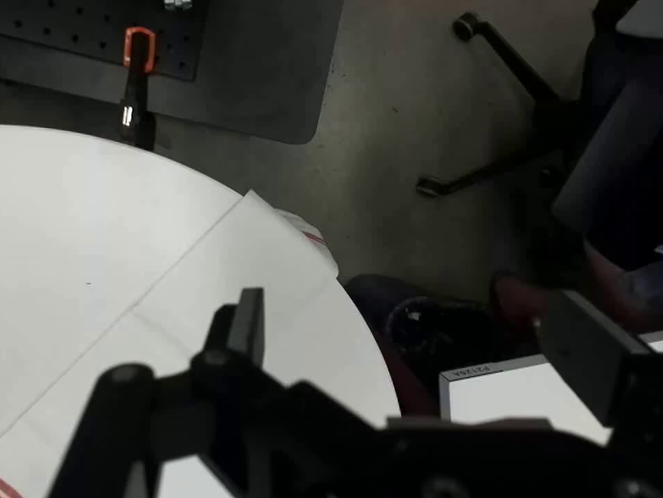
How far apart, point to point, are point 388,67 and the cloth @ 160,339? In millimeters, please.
approx. 1053 millimeters
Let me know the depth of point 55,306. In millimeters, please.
approx. 521 millimeters
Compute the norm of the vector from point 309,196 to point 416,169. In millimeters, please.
approx. 311 millimeters
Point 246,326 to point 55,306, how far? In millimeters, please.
approx. 477 millimeters
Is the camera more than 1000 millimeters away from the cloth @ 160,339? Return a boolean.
false
